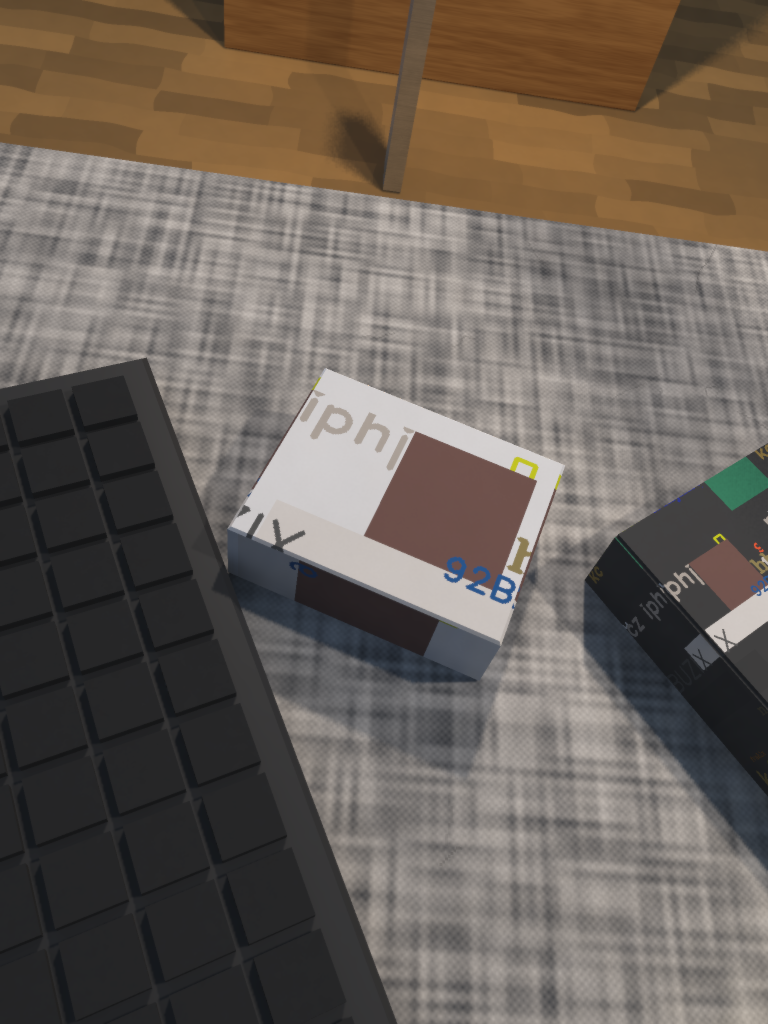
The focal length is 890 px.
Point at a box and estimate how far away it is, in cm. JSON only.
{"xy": [396, 522], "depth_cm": 25.2}
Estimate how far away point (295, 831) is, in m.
0.216
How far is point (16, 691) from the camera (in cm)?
22.1
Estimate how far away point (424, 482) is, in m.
0.260
